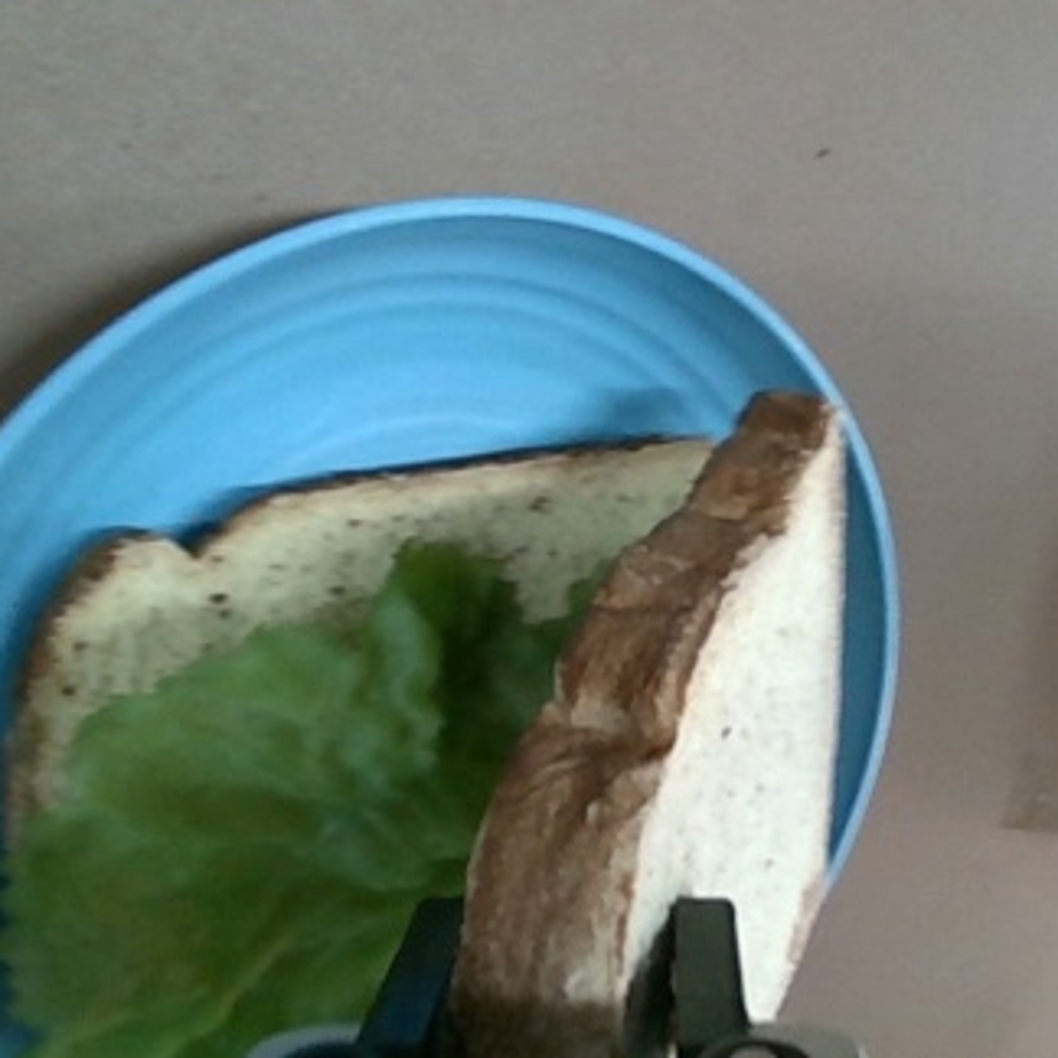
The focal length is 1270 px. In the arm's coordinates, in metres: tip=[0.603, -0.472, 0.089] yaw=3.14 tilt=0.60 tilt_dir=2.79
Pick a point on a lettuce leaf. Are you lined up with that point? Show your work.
Lettuce leaf: at (262, 824)
Where the gripper would land, going straight down: (423, 803)
Gap right in the image ≈ -0.024 m
Gap up in the image ≈ 0.002 m
Image right, in the arm's axes = (cos(yaw), sin(yaw)) = (cos(3.14), sin(3.14)) = (-1.000, 0.002)
Image up, in the arm's axes = (-sin(yaw), cos(yaw)) = (-0.002, -1.000)
Move = gap right * image right + gap up * image up = -0.024 * (-1.000, 0.002) + 0.002 * (-0.002, -1.000) = (0.024, -0.002) m
Goal = tip + move = (0.603, -0.472) + (0.024, -0.002) = (0.627, -0.474) m
Length of the move = sqrt(0.024^2 + (-0.002)^2) = 0.024 m
Lined up (within 0.02 m)? 0.024 >= 0.02, so no
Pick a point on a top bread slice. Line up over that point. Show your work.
Top bread slice: at (684, 778)
Where the gripper would land, going straight down: (423, 803)
Gap right in the image ≈ 0.007 m
Gap up in the image ≈ 0.033 m
Image right, in the arm's axes = (cos(yaw), sin(yaw)) = (cos(3.14), sin(3.14)) = (-1.000, 0.002)
Image up, in the arm's axes = (-sin(yaw), cos(yaw)) = (-0.002, -1.000)
Move = gap right * image right + gap up * image up = 0.007 * (-1.000, 0.002) + 0.033 * (-0.002, -1.000) = (-0.007, -0.033) m
Goal = tip + move = (0.603, -0.472) + (-0.007, -0.033) = (0.596, -0.505) m
Length of the move = sqrt((-0.007)^2 + (-0.033)^2) = 0.034 m
Lined up to begin with (within 0.02 m)? 0.034 >= 0.02, so no
